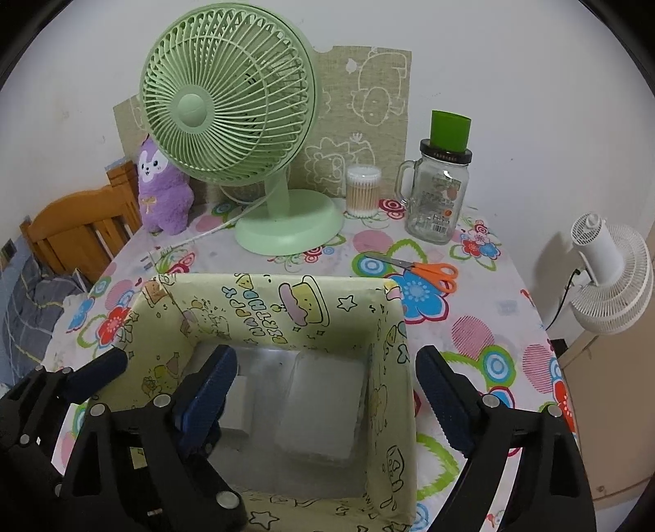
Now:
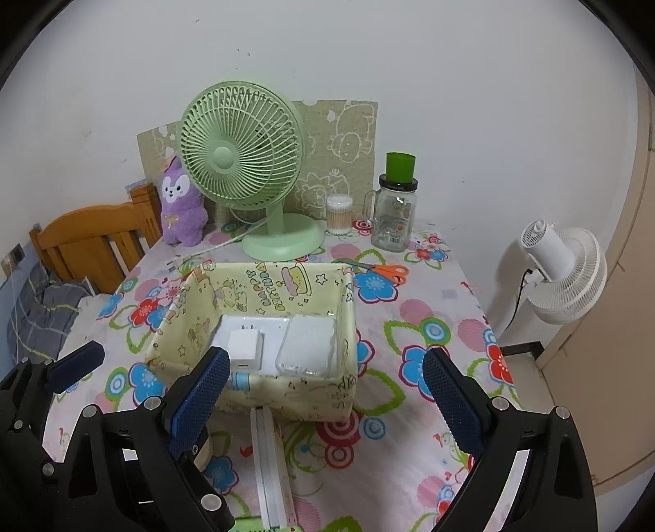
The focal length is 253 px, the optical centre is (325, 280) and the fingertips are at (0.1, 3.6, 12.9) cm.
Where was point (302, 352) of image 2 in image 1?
[315, 420]
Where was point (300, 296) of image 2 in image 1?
[310, 326]
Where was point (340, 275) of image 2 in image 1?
[380, 298]
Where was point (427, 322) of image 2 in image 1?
[487, 352]
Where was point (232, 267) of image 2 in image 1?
[201, 281]
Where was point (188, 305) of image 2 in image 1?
[138, 342]
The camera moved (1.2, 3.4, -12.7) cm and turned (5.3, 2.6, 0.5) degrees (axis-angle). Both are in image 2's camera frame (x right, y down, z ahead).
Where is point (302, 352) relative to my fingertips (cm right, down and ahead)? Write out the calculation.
In image 1: (315, 420)
Lens distortion: too large to triangulate
Depth ≈ 26.9 cm
Right of the camera ≈ -2.6 cm
Down from the camera ≈ 7.9 cm
Offset = (right, down, depth) − fingertips = (-2.6, 7.9, 26.9) − (0.1, 3.6, 12.9) = (-2.7, 4.3, 14.0) cm
Between the fingers? no
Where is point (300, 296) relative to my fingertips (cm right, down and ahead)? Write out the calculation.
In image 1: (310, 326)
Lens distortion: small
Corrected for the turn = (310, 326) rotated by (-5.3, -2.6, -0.5) degrees = (298, 351)
Parallax in y = 351 − 296 = 55 px
Pixels from centre = 351 − 280 = 71 px
Depth = (focal length × move down − pixels from centre × move ahead) ÷ parallax = (253 × 3.4 − 71 × (-12.7)) ÷ 55 = (860.2 − (-901.7)) ÷ 55 = 1761.9 ÷ 55 = 32.0 cm
Right of the camera = (x − centre x) × depth ÷ focal length = (300 − 325) × 32.0 ÷ 253 = -3.2 cm
Down from the camera = (y − centre y) × depth ÷ focal length = (296 − 280) × 32.0 ÷ 253 = 2.0 cm
Offset = (right, down, depth) − fingertips = (-3.2, 2.0, 32.0) − (0.1, 3.6, 12.9) = (-3.3, -1.6, 19.1) cm
Between the fingers? no
